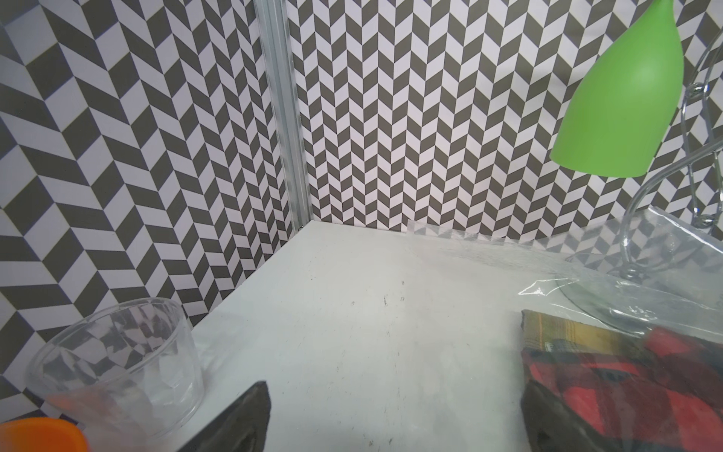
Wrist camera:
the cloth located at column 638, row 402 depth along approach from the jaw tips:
6.8 centimetres
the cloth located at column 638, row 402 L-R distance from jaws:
right: 22.7 centimetres
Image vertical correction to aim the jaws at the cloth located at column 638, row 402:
down
